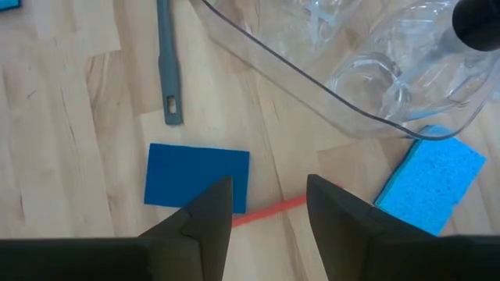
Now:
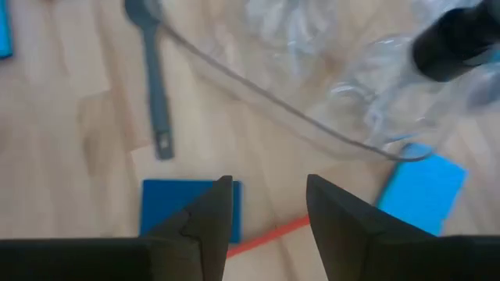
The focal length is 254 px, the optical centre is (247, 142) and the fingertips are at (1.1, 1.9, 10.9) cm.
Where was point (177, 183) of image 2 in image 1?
[185, 148]
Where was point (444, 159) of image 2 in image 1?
[464, 142]
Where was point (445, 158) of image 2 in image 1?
[465, 142]
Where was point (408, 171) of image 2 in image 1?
[425, 151]
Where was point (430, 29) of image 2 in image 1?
out of view
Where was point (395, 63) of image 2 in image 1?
[430, 31]
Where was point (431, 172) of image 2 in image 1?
[447, 155]
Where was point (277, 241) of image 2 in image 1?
[282, 214]
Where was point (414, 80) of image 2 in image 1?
[451, 48]
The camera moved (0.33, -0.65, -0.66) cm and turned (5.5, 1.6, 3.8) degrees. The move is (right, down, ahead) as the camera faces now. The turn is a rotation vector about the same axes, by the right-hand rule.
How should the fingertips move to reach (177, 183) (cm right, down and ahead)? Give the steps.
Match in image 1: (185, 148)
Lens distortion: small
With the camera's turn undone = (185, 148) rotated by (-5.5, -1.6, -3.8) degrees = (178, 177)
Parallax in y = 177 - 183 = -6 px, too small to triangulate
Depth ≈ 26.8 cm
Right of the camera = (x - centre x) × depth / focal length = (177 - 247) × 26.8 / 254 = -7.4 cm
Down from the camera = (y - centre y) × depth / focal length = (183 - 142) × 26.8 / 254 = 4.3 cm
Offset = (right, down, depth) - fingertips = (-7.4, 4.3, 26.8) - (1.1, 1.9, 10.9) = (-8.5, 2.4, 15.9) cm
Would closing now pinch that exact spot? no
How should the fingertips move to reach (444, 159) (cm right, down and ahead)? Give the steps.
Match in image 1: (464, 142)
Lens distortion: small
With the camera's turn undone = (464, 142) rotated by (-5.5, -1.6, -3.8) degrees = (453, 152)
Parallax in x = 453 - 444 = 9 px, too small to triangulate
Depth ≈ 26.7 cm
Right of the camera ≈ 21.0 cm
Down from the camera ≈ 1.8 cm
Offset = (right, down, depth) - fingertips = (21.0, 1.8, 26.7) - (1.1, 1.9, 10.9) = (19.9, -0.1, 15.8) cm
Would closing now pinch that exact spot? no
